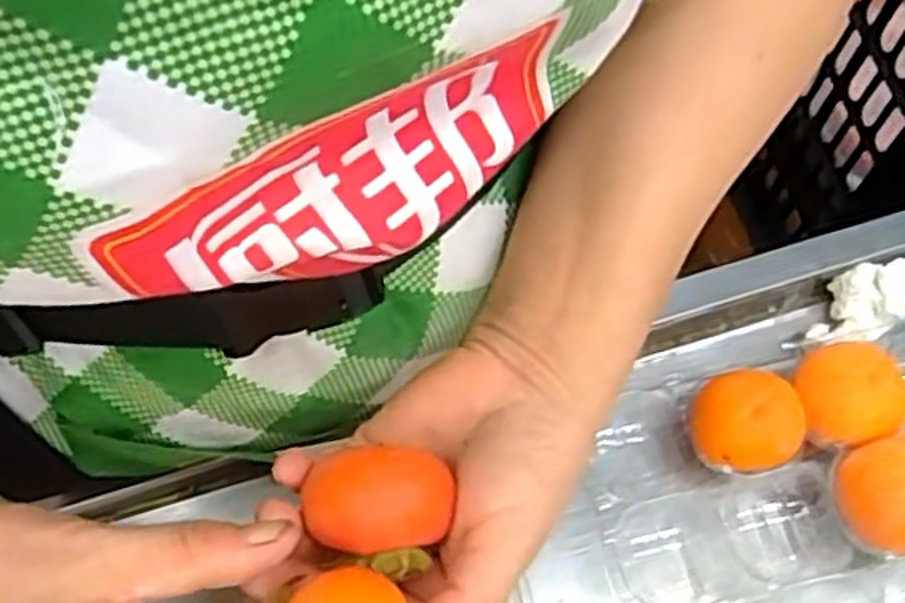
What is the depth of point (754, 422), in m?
0.415
